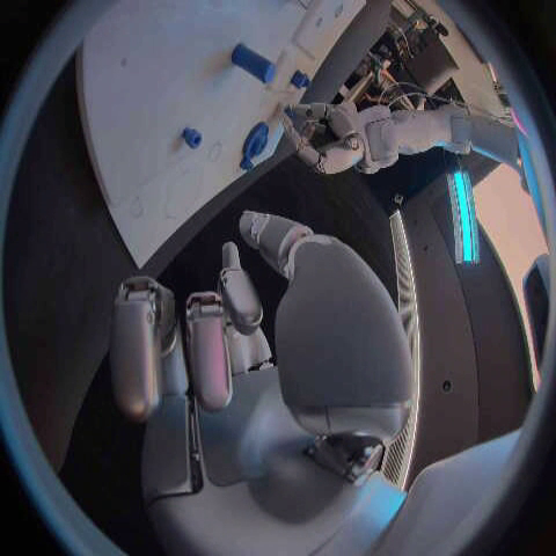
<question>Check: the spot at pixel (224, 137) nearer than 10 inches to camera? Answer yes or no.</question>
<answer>Yes.</answer>
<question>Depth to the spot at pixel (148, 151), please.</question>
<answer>The z-distance from the camera to the spot at pixel (148, 151) is 3.4 inches.</answer>
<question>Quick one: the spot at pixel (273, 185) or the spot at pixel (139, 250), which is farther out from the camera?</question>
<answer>Of the spot at pixel (139, 250) and the spot at pixel (273, 185), the more remote from the camera is the spot at pixel (273, 185).</answer>
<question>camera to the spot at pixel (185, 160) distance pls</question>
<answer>Measured from the camera, the spot at pixel (185, 160) is 5.4 inches away.</answer>
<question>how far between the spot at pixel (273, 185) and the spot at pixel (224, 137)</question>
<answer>In the real scene, the spot at pixel (273, 185) and the spot at pixel (224, 137) are separated by 13.9 inches, point to point.</answer>
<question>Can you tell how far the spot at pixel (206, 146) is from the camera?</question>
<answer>Along the camera's viewing axis, the spot at pixel (206, 146) is 6.0 inches out.</answer>
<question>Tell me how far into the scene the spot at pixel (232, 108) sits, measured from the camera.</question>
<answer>The image puts the spot at pixel (232, 108) at a depth of 5.4 inches.</answer>
